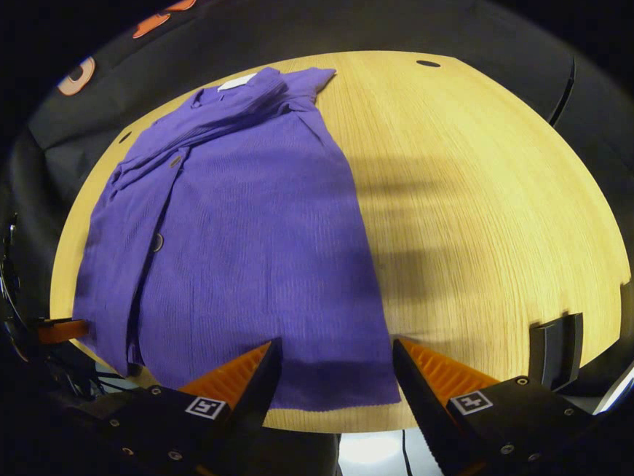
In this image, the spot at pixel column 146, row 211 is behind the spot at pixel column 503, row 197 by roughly 55 mm.
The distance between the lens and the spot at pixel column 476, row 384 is 68 mm.
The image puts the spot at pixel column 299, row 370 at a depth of 131 mm.
